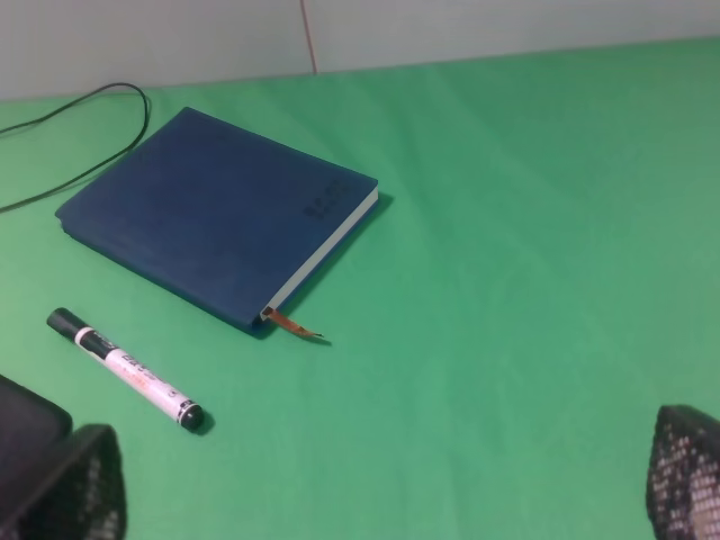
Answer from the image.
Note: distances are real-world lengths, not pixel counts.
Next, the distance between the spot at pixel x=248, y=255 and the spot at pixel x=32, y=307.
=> 0.161 meters.
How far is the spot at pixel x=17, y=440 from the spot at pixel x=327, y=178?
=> 0.276 meters.
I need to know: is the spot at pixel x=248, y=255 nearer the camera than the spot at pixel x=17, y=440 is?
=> Nope.
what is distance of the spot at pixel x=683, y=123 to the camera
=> 0.560 meters.
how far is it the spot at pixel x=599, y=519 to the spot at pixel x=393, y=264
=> 0.212 meters.
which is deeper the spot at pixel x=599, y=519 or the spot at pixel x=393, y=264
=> The spot at pixel x=393, y=264.
